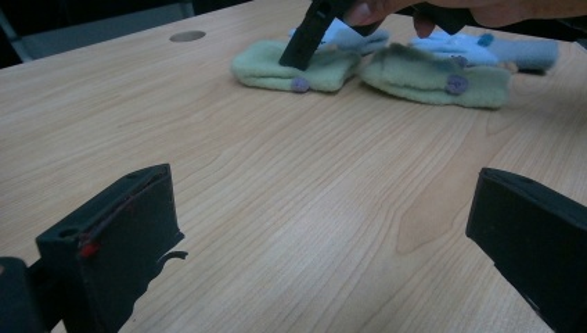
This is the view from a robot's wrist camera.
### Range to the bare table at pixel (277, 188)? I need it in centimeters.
18.1 cm

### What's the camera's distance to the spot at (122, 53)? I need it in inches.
15.0 in

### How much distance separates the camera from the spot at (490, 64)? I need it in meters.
0.284 m

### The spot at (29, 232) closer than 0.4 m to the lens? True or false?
true

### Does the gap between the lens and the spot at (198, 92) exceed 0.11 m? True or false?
true

